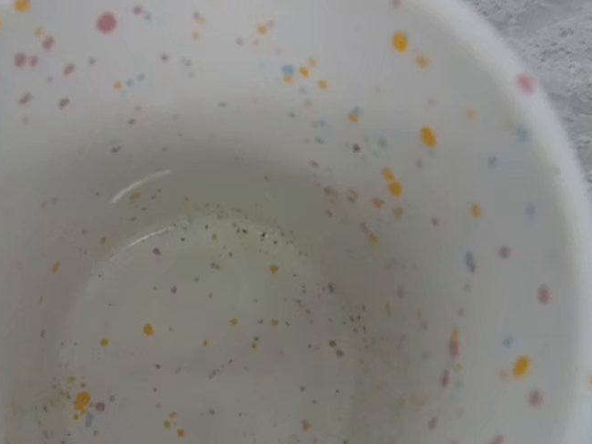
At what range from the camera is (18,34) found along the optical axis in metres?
0.076

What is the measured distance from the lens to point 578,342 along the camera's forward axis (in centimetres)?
7.1

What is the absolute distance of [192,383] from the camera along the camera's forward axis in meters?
0.132

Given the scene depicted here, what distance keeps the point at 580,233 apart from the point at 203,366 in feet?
0.277

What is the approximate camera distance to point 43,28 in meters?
0.078

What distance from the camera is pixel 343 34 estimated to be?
0.088m

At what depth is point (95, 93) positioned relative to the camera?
9.2cm

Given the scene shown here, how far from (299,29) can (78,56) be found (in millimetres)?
31

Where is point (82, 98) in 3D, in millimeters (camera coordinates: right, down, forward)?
(-32, -17, 91)

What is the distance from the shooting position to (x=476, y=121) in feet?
0.274

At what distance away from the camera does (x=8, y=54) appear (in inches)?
3.03

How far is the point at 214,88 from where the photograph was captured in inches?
3.99

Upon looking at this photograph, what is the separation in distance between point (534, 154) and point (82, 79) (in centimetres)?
6.1

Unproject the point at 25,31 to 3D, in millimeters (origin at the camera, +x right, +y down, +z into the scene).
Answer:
(-34, -22, 77)

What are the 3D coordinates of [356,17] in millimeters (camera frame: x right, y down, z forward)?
(7, -24, 86)

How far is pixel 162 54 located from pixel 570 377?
0.068 meters
